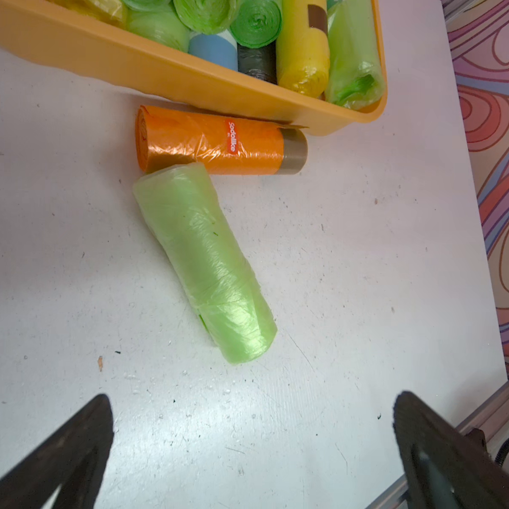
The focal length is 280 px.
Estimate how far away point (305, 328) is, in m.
0.294
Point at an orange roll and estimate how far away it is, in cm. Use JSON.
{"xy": [236, 145], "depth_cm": 22.8}
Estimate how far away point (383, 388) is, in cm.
34.6
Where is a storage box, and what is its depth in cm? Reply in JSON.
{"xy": [43, 32], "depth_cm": 15.6}
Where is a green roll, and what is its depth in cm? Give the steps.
Pixel: (176, 197)
Opposite edges: (163, 169), (251, 360)
Span in the image = sqrt((251 - 163)^2 + (360 - 169)^2) = 210 px
True span ≈ 14.1 cm
Depth = focal length * true span / span in the image = 280 * 14.1 / 210 = 18.8 cm
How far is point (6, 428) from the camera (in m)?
0.169
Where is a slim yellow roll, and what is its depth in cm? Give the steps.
Pixel: (303, 54)
Opposite edges: (276, 48), (328, 48)
Span in the image = 328 - 276 = 52 px
True span ≈ 4.2 cm
Depth = focal length * true span / span in the image = 280 * 4.2 / 52 = 22.6 cm
